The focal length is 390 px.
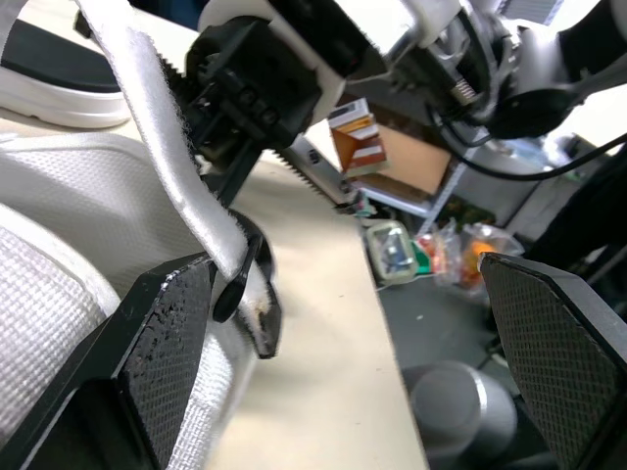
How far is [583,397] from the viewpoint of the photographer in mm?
64

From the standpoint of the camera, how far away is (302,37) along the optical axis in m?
0.132

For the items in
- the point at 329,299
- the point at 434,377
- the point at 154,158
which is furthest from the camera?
the point at 434,377

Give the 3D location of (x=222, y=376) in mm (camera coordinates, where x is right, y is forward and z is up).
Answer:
(-27, 110, -41)

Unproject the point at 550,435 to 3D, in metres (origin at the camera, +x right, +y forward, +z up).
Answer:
(0.045, 0.073, -0.038)

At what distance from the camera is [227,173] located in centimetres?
14.0

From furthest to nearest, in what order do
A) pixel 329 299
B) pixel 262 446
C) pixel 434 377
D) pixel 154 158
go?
pixel 434 377 > pixel 329 299 > pixel 262 446 > pixel 154 158

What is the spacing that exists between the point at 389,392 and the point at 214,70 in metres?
0.142

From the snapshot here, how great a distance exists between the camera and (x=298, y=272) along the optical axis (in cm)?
20.3

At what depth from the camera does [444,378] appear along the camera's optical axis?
1.102ft

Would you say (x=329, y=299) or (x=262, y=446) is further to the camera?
(x=329, y=299)

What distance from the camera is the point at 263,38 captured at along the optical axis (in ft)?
0.433

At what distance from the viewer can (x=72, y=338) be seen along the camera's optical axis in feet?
0.220

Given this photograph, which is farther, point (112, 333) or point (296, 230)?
point (296, 230)

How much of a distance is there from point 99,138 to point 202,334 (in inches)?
2.25

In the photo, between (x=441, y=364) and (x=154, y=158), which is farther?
(x=441, y=364)

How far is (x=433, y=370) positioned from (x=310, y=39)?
0.305 m

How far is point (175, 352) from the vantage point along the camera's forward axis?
2.96 inches

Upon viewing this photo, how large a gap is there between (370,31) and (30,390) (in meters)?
0.121

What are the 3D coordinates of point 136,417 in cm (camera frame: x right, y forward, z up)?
(-2.9, 6.1, -2.9)

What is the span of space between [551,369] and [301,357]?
0.341ft

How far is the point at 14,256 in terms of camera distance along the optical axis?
0.224 ft

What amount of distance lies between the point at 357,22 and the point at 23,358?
11.7 cm
